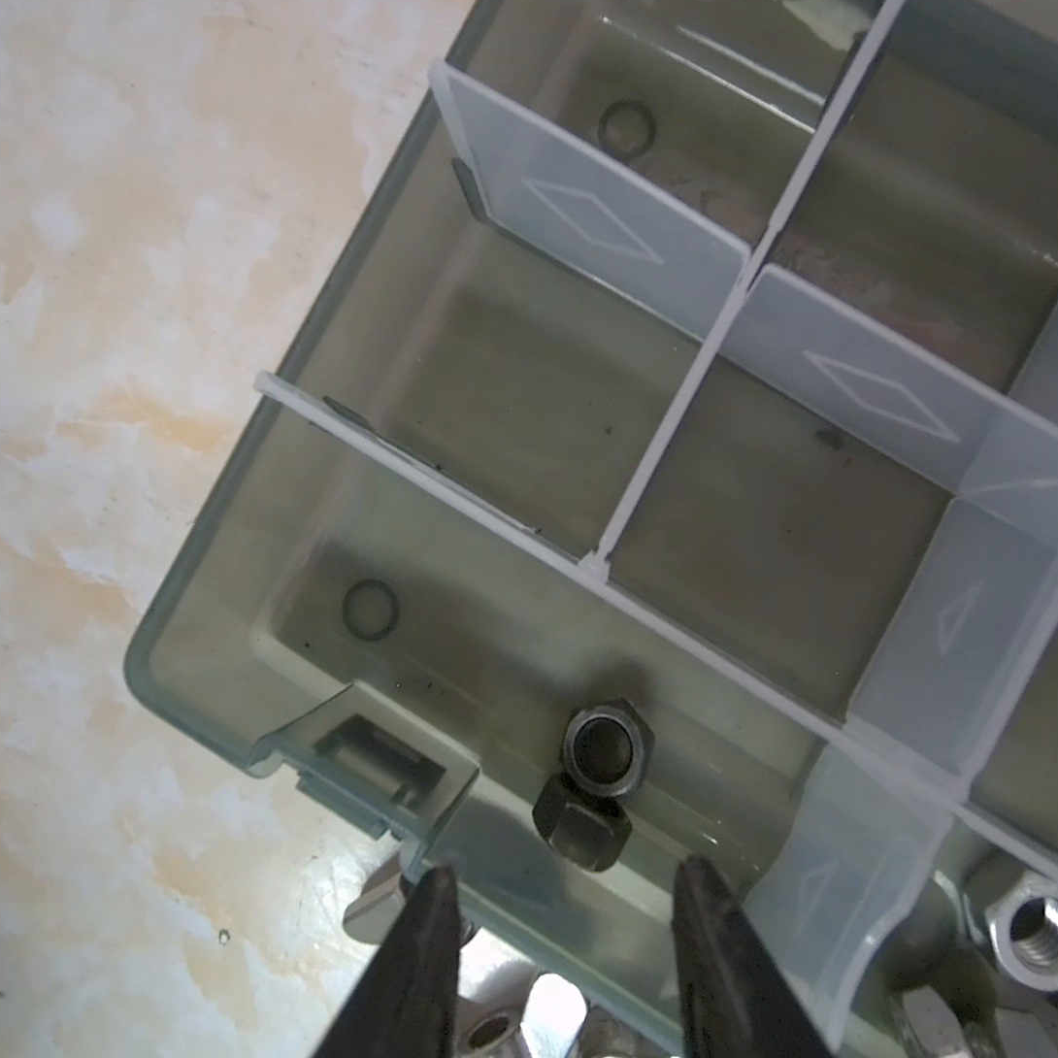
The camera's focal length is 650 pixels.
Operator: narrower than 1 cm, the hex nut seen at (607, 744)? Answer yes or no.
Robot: No.
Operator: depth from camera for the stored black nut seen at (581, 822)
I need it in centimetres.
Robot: 15.4 cm.
